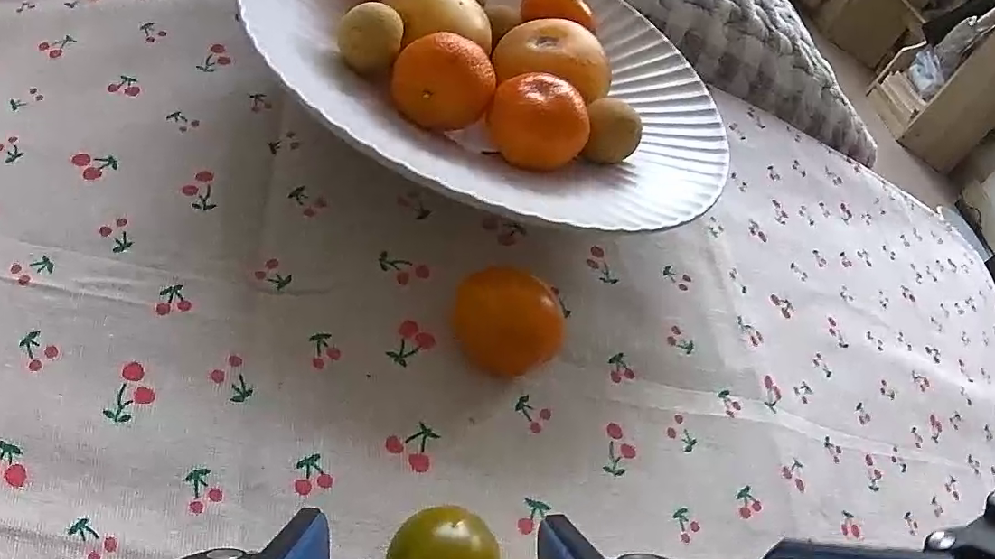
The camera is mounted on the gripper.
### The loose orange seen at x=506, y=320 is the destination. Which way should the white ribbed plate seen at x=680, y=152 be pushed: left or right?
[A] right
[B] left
B

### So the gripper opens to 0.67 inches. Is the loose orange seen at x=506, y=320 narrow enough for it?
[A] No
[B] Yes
A

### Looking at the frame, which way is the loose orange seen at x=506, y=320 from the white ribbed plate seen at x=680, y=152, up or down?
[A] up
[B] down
B

